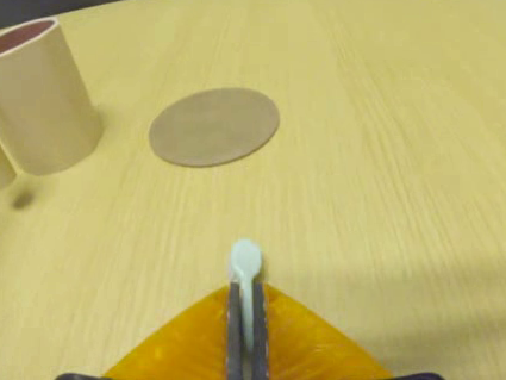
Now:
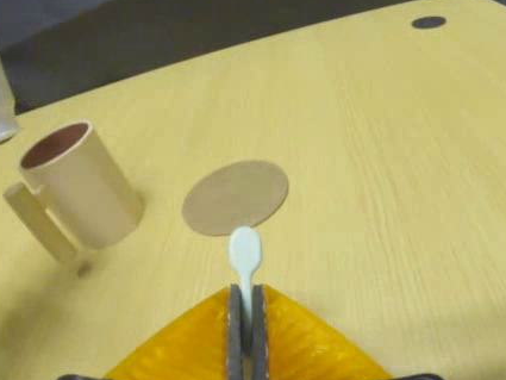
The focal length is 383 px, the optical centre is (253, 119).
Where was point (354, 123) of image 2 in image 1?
[349, 64]
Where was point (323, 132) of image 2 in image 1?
[315, 70]
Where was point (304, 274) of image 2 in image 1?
[302, 212]
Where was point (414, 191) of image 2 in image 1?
[424, 135]
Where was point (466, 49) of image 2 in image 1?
[464, 16]
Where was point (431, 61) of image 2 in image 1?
[429, 21]
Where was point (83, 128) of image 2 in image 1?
[47, 24]
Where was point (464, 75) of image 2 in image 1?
[464, 38]
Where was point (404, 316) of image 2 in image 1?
[430, 270]
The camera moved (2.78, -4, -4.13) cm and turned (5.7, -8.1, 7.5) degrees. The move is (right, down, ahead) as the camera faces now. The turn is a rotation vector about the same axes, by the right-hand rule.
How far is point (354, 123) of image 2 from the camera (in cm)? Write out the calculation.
Match in image 1: (349, 64)
Lens distortion: too large to triangulate
Estimated depth ≈ 35.6 cm
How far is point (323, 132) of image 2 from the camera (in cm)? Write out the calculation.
Match in image 1: (315, 70)
Lens distortion: too large to triangulate
Estimated depth ≈ 35.8 cm
